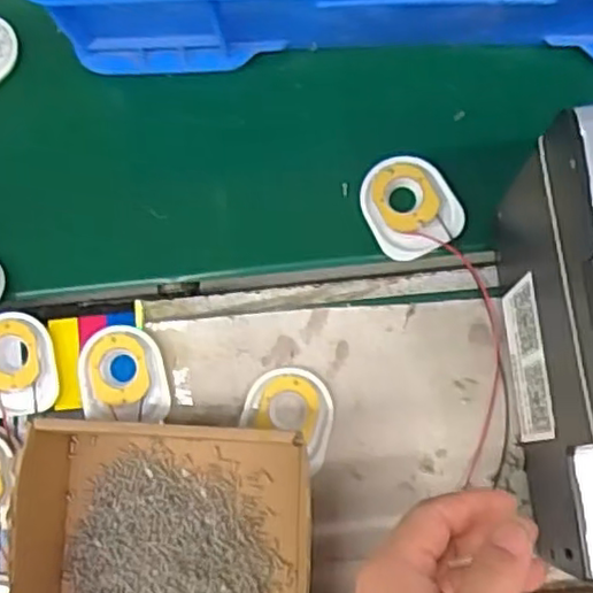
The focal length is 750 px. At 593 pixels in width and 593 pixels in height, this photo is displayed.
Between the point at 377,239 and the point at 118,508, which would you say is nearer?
the point at 118,508

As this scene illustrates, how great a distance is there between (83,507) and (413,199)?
253 millimetres

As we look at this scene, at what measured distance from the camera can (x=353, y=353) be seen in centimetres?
41.2

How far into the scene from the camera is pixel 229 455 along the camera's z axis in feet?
1.298

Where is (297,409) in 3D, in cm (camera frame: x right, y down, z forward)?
(0.0, 6.3, 41.3)

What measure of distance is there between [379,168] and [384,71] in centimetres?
6.1

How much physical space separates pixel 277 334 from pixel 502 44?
213 millimetres

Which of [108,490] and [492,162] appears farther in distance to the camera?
[492,162]

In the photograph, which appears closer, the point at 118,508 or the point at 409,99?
the point at 118,508

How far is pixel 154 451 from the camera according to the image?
39.7 centimetres

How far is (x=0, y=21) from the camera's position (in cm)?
46.6

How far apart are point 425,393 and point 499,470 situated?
0.179 ft

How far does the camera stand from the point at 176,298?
0.430m

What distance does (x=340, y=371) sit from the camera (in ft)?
1.347

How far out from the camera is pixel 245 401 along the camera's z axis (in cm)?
40.8

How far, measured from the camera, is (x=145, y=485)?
39.2 cm

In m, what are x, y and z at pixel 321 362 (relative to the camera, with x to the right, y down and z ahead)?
(0.013, 0.036, 0.411)

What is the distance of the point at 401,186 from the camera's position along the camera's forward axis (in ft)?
1.432

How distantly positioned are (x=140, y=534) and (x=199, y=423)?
0.220 ft

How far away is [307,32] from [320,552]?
297mm

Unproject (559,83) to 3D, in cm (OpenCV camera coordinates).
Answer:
(14.9, -12.1, 44.6)
